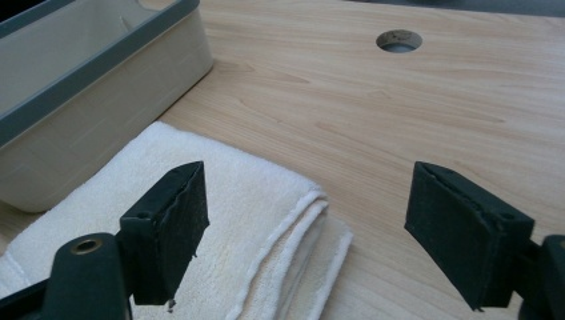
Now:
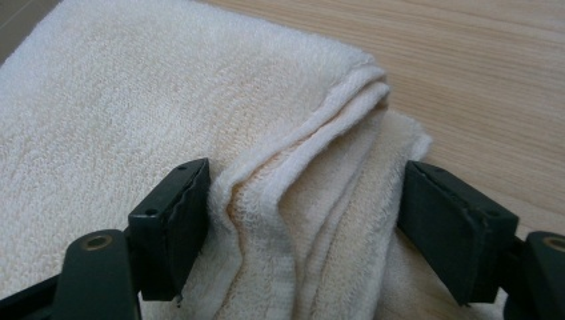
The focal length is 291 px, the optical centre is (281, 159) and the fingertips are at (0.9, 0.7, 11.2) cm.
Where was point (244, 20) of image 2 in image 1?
[254, 159]
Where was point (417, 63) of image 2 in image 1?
[352, 181]
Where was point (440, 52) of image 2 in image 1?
[366, 175]
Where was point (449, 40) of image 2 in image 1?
[372, 168]
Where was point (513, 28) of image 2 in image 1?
[409, 164]
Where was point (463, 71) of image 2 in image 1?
[378, 189]
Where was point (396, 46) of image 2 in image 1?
[341, 168]
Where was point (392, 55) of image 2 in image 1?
[338, 174]
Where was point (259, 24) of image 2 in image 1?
[262, 161]
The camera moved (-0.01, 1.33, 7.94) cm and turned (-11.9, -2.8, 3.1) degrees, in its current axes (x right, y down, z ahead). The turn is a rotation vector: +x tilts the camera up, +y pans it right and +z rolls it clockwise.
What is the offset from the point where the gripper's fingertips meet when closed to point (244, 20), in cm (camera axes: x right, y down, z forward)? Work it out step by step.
Match in image 1: (254, 159)
Lens distortion: small
With the camera's turn undone = (254, 159) rotated by (11.9, 2.8, -3.1) degrees = (266, 99)
Shift in y = 99 − 20 = 79 px
Pixels from centre = 99 − 159 = -60 px
Depth = (focal length × move down − pixels from centre × move ahead) ÷ shift = (291 × 1.33 − (-60) × 7.94) ÷ 79 = (387.03 − (-476.4)) ÷ 79 = 863.43 ÷ 79 = 10.9 cm
Right of the camera = (x − centre x) × depth ÷ focal length = (244 − 281) × 10.9 ÷ 291 = -1.4 cm
Down from the camera = (y − centre y) × depth ÷ focal length = (20 − 159) × 10.9 ÷ 291 = -5.2 cm
Offset = (right, down, depth) − fingertips = (-1.4, -5.2, 10.9) − (0.9, 0.7, 11.2) = (-2.3, -5.9, -0.3) cm
Between the fingers? no
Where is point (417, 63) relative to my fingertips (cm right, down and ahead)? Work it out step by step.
Match in image 1: (352, 181)
Lens distortion: small
With the camera's turn undone = (352, 181) rotated by (11.9, 2.8, -3.1) degrees = (367, 116)
Shift in y = 116 − 63 = 53 px
Pixels from centre = 116 − 159 = -43 px
Depth = (focal length × move down − pixels from centre × move ahead) ÷ shift = (291 × 1.33 − (-43) × 7.94) ÷ 53 = (387.03 − (-341.42)) ÷ 53 = 728.45 ÷ 53 = 13.7 cm
Right of the camera = (x − centre x) × depth ÷ focal length = (417 − 281) × 13.7 ÷ 291 = 6.4 cm
Down from the camera = (y − centre y) × depth ÷ focal length = (63 − 159) × 13.7 ÷ 291 = -4.5 cm
Offset = (right, down, depth) − fingertips = (6.4, -4.5, 13.7) − (0.9, 0.7, 11.2) = (5.5, -5.2, 2.5) cm
Between the fingers? no
